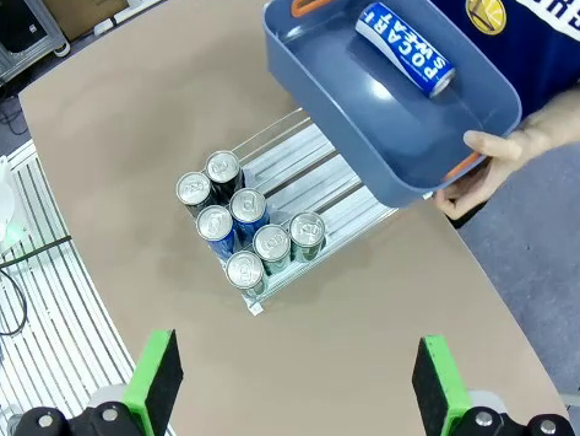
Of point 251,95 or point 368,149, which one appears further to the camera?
point 251,95

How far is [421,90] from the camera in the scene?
0.53 meters

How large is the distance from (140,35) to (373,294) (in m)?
0.72

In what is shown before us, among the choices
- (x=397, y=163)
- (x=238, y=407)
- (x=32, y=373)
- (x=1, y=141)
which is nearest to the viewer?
(x=397, y=163)

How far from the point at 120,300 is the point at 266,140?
388 millimetres

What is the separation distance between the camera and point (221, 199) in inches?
27.90

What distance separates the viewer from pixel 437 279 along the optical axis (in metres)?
0.73

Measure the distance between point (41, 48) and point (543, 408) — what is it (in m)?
2.27

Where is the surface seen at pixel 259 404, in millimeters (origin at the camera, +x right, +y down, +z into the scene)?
(-50, 304, 678)

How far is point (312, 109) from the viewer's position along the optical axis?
20.40 inches

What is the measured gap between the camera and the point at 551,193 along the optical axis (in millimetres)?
1710

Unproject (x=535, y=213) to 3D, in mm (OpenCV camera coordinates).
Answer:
(1045, -22, 1688)

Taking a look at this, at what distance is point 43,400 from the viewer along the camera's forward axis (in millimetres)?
798

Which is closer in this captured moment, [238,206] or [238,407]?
[238,206]

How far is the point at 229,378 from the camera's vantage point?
69.1 centimetres

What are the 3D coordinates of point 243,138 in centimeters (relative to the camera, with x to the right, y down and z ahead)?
(-8.6, -14.7, 80.4)

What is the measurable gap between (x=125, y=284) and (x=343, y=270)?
14.94 inches

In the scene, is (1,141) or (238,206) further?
(1,141)

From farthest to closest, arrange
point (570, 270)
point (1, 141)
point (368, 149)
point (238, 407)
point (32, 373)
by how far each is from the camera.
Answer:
point (1, 141)
point (570, 270)
point (32, 373)
point (238, 407)
point (368, 149)

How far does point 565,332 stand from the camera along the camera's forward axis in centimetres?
155.8

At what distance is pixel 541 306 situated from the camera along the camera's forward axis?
1588 mm

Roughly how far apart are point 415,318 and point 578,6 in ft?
1.76

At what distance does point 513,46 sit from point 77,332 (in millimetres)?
942
